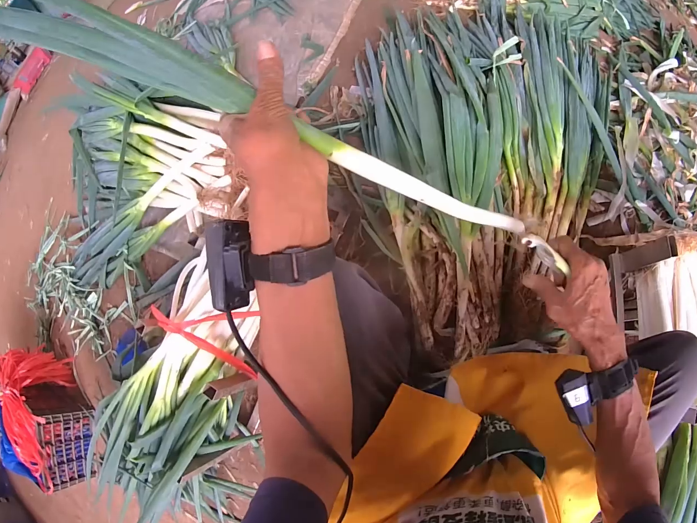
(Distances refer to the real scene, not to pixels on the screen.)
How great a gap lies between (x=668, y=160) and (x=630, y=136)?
6.01 inches

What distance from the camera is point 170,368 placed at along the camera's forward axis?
546 mm

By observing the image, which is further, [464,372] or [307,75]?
[307,75]

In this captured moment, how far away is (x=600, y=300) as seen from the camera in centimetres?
29.6

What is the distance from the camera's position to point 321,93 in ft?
2.966

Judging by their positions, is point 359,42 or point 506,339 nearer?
point 506,339

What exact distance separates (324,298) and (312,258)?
35 millimetres

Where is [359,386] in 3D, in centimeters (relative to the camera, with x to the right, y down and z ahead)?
(1.0, 11.9, 31.0)

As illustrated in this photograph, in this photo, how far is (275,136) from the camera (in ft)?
0.698

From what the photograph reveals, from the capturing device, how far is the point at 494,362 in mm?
500

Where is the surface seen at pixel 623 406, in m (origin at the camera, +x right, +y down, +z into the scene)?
(0.294, 0.165, 0.254)

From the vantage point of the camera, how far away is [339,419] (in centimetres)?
26.9

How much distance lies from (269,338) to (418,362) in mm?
505

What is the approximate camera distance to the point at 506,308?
0.705m

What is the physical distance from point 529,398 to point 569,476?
17.2cm

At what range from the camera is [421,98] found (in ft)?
2.285

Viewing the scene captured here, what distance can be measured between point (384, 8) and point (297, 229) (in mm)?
1139

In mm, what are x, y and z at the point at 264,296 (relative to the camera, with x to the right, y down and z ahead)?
(-62, 26, 247)

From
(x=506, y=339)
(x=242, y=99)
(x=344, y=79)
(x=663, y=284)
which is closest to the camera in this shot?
(x=242, y=99)

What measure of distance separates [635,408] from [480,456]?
19.6 cm

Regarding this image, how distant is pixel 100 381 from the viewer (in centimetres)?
91.5

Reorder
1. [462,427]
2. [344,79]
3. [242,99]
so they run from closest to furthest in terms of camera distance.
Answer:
1. [242,99]
2. [462,427]
3. [344,79]

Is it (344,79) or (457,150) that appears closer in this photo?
(457,150)
